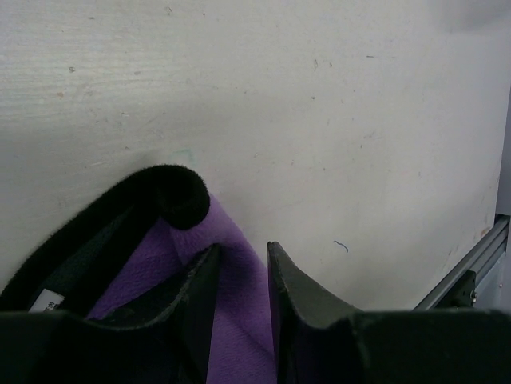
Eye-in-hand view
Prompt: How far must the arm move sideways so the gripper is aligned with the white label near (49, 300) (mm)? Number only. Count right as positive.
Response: -70

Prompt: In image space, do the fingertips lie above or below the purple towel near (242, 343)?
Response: above

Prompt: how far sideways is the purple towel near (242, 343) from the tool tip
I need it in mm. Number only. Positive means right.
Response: -2

